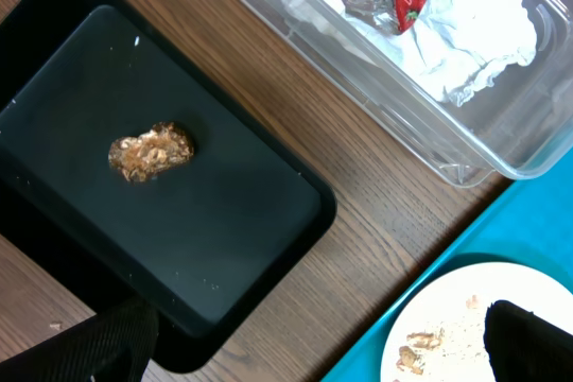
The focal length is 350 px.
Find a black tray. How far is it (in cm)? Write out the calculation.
Location: (190, 239)
Opposite edges: (40, 264), (207, 78)
Size in pixels = sqrt((207 - 40)**2 + (264 - 78)**2) = 250 px
True size ~ 18.9 cm
Distance = focal length * true size / size in pixels = 350 * 18.9 / 250 = 26.5 cm
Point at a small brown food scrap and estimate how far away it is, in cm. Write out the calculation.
Location: (143, 155)
Opposite edges: (114, 167), (186, 135)
Size in pixels = sqrt((186 - 114)**2 + (167 - 135)**2) = 79 px
True size ~ 6.3 cm
Distance = focal length * true size / size in pixels = 350 * 6.3 / 79 = 27.9 cm
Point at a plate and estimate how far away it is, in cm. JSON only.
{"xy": [447, 306], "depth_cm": 29.6}
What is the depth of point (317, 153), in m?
0.299
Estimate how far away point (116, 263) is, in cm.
29.1
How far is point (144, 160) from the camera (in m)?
0.266
